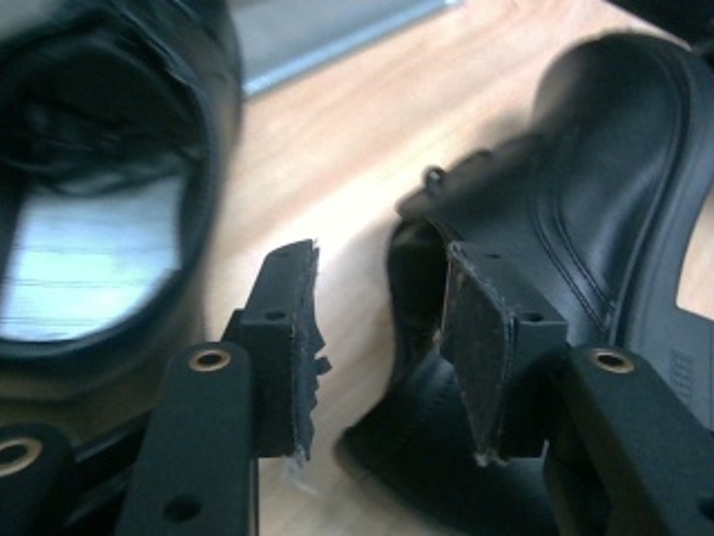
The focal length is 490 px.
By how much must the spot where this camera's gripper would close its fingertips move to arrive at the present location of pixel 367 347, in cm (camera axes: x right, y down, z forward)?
(-0.1, 2.8, 10.3)

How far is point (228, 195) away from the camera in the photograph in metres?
0.251

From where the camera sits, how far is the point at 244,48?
32.0 centimetres

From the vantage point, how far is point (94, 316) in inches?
7.62

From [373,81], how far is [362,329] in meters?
0.189

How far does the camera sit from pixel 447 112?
0.324 meters

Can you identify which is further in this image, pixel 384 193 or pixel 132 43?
pixel 384 193

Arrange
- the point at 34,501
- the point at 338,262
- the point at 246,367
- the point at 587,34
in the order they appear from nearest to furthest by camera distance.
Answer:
the point at 34,501, the point at 246,367, the point at 338,262, the point at 587,34

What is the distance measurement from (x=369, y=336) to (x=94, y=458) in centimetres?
16.4

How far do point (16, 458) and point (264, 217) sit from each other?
19.9 cm

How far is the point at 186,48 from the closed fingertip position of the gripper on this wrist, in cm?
10.3

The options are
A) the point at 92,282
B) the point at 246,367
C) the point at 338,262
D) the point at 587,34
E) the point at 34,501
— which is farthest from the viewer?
the point at 587,34

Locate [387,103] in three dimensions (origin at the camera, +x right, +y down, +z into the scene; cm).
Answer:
(1.9, -10.8, 31.9)

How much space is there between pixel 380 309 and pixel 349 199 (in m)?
0.068

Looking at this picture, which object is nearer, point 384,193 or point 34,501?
point 34,501

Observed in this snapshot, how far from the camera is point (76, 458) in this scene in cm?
5.9

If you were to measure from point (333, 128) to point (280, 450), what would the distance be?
24.4 cm

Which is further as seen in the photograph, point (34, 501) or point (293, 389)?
point (293, 389)

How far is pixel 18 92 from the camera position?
14.2cm

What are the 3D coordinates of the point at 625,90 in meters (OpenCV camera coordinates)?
(0.120, -0.079, 0.220)

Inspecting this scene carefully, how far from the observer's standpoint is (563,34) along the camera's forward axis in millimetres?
413

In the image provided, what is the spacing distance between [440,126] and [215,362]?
0.274 meters

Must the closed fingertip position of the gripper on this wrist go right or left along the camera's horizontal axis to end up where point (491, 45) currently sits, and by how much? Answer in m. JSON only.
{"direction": "right", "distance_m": 0.101}

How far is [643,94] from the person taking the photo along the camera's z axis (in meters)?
0.216

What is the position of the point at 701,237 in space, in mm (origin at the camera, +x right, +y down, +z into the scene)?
(208, -18, 299)

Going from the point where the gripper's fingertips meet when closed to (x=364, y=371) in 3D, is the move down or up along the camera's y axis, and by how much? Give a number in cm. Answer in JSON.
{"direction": "down", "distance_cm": 3.7}

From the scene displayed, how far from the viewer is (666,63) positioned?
0.224m
